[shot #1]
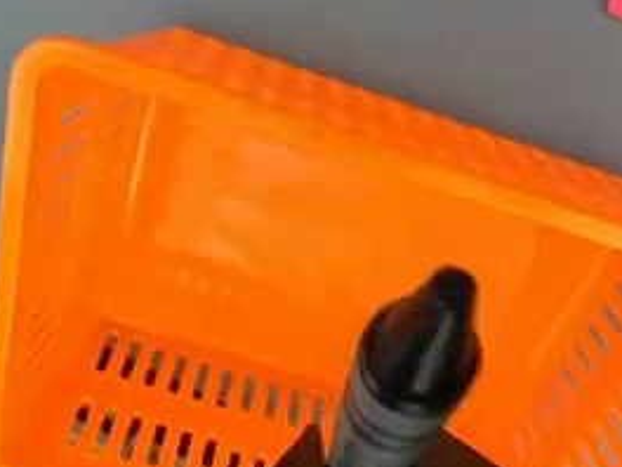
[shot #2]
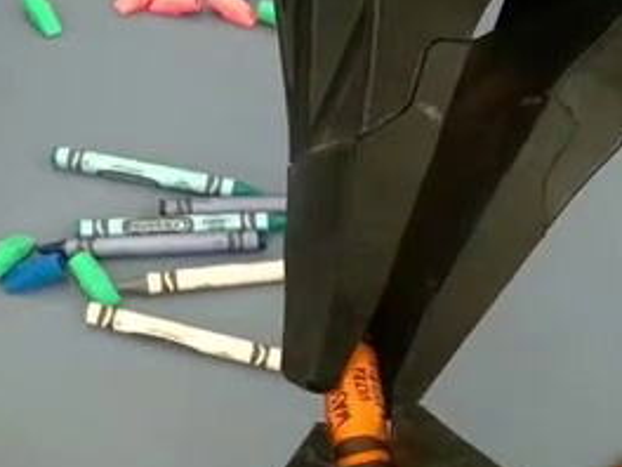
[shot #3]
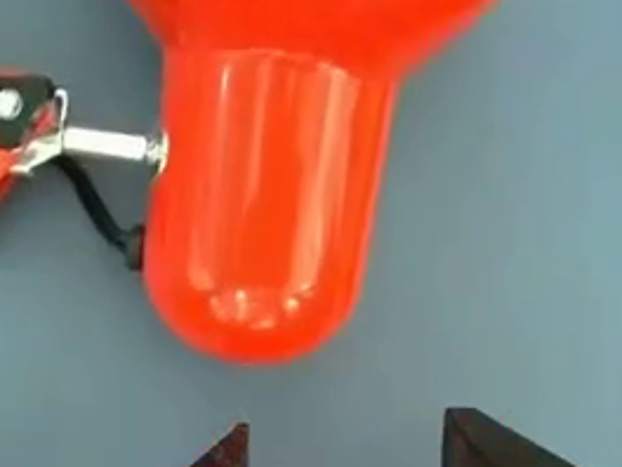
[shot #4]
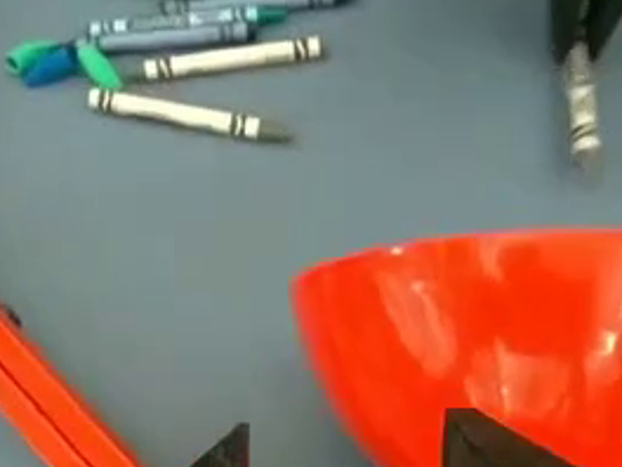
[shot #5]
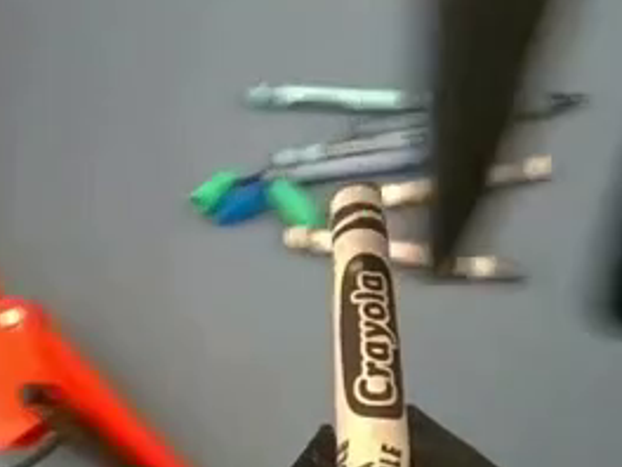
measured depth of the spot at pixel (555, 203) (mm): 301
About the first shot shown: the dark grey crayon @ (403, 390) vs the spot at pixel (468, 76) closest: dark grey crayon @ (403, 390)
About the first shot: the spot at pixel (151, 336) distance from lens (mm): 216
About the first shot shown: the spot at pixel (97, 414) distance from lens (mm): 193
